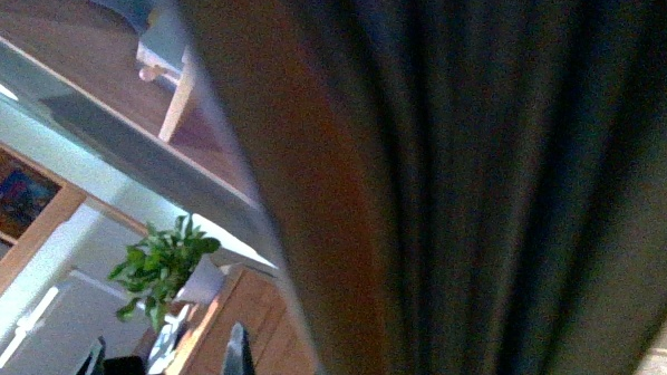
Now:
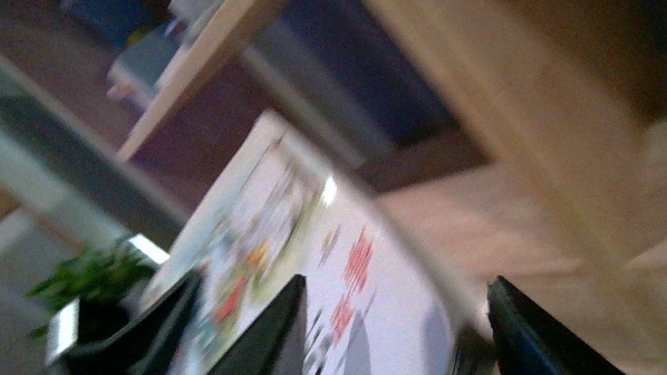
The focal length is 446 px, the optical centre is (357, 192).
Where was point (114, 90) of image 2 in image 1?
[144, 73]
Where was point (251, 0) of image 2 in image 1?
out of view
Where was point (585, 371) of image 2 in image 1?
on the gripper
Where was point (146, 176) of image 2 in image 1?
[190, 155]
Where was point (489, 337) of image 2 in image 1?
on the gripper
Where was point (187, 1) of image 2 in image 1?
out of view
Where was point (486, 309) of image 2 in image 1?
on the gripper
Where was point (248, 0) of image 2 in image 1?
out of view
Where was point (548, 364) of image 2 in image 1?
on the gripper
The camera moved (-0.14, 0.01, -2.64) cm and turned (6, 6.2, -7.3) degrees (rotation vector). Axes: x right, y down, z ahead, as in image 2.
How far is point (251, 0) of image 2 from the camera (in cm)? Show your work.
Same point in image 1: out of view, so can't triangulate
Estimated depth ~ 31.7 cm
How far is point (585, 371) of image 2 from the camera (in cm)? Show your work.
Same point in image 1: it moves with the camera, so can't triangulate
Estimated depth ~ 7.0 cm
